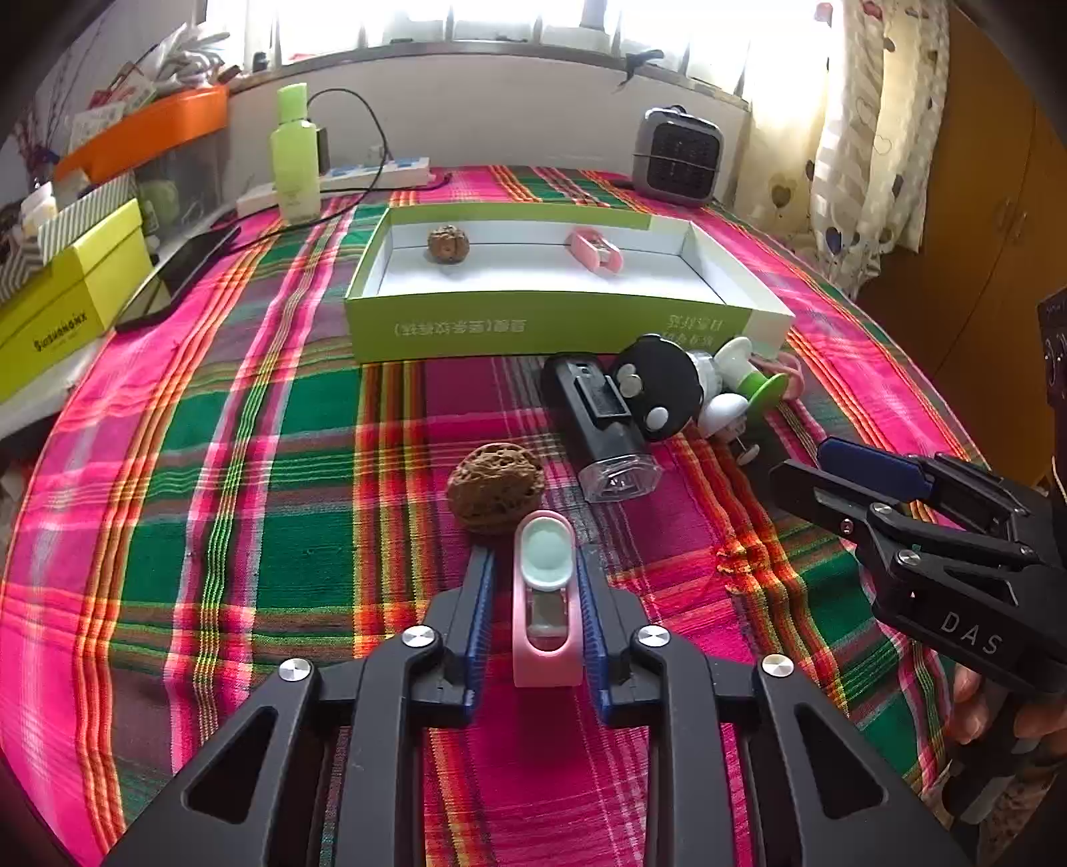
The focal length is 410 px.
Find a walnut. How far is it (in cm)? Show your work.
Location: (494, 486)
Edges: (459, 521), (533, 454)
Size in the image = √((533 − 459)² + (521 − 454)²) = 100 px
Physical size ≈ 3.1 cm
Depth = focal length × physical size / size in the image = 410 × 3.1 / 100 = 12.7 cm
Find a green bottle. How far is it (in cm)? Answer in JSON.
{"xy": [294, 161], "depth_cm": 27.2}
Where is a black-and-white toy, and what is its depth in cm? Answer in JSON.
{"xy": [657, 387], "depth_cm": 16.3}
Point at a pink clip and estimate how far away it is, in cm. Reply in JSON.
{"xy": [595, 251], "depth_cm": 25.5}
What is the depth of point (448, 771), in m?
0.09
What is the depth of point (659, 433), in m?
0.16
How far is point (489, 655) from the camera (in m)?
0.11
